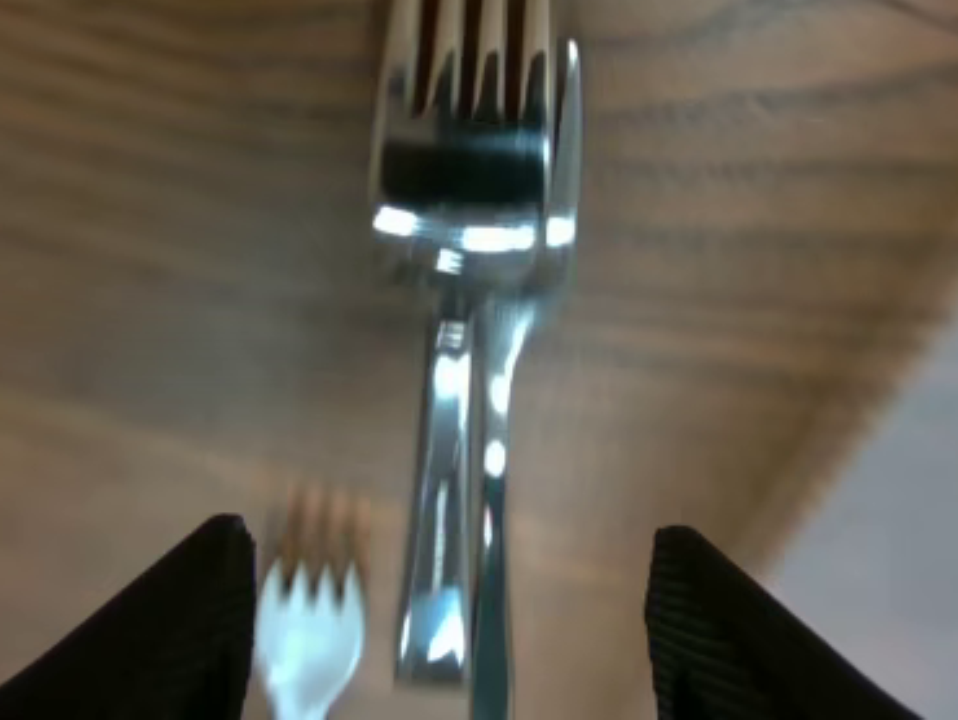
Along its own axes, the gripper should go toward the metal fork at x=472, y=128 by zero centimetres to the right and four centimetres up.
The fingertips would draw even with the metal fork at x=472, y=128 after a forward move of five centimetres.
